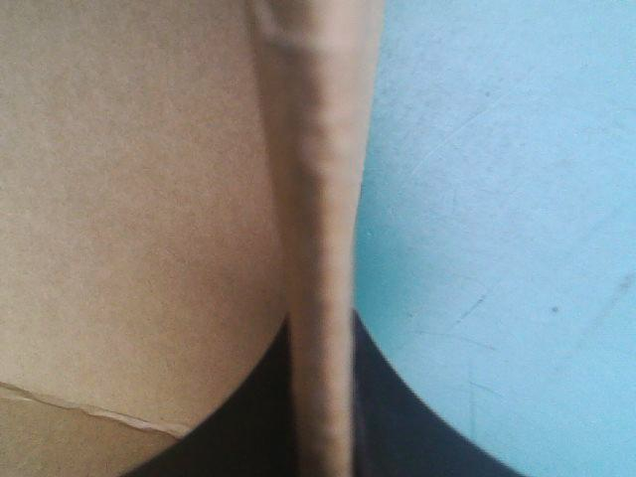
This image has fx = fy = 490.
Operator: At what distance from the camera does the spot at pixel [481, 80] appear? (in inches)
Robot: 9.9 in
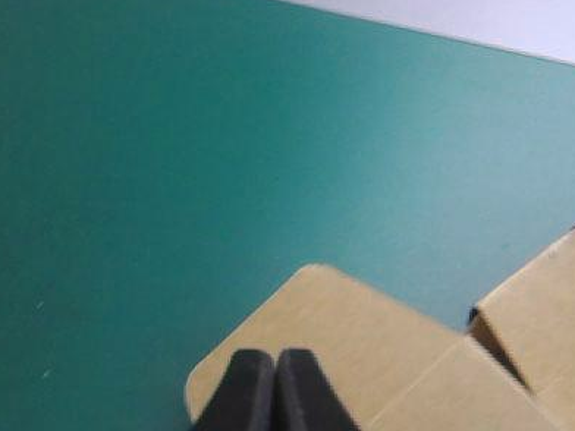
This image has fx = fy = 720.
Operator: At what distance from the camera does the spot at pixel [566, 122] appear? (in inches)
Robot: 24.6 in
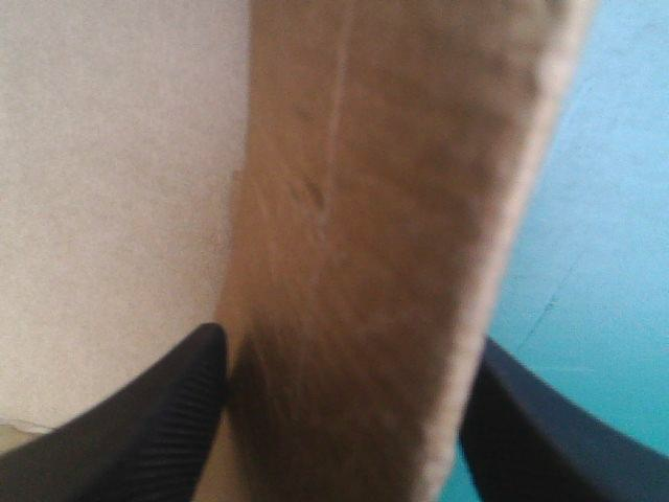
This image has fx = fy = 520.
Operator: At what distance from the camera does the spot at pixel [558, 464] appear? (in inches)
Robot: 2.7 in
